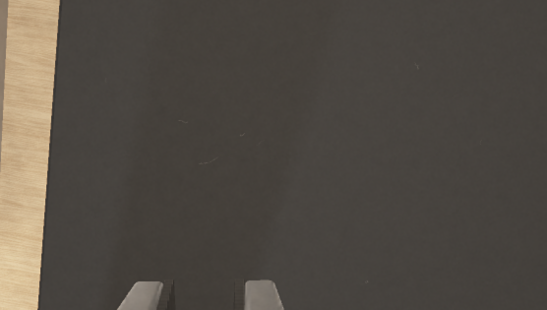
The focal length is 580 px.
**Range to point (11, 167)?
[A] 32.6 cm
[B] 71.5 cm
[C] 48.2 cm
[D] 105.9 cm**
D

**Range to point (404, 303)?
[A] 10.1 cm
[B] 17.5 cm
[C] 30.1 cm
[D] 5.9 cm**
C

**Range to point (6, 109)?
[A] 221.5 cm
[B] 102.5 cm**
B

**Range to point (135, 14)?
[A] 16.3 cm
[B] 40.2 cm
[C] 63.0 cm
[D] 25.6 cm**
D

**Range to point (466, 5)?
[A] 16.1 cm
[B] 25.6 cm**
B

**Range to point (12, 146)?
[A] 190.8 cm
[B] 104.6 cm**
B

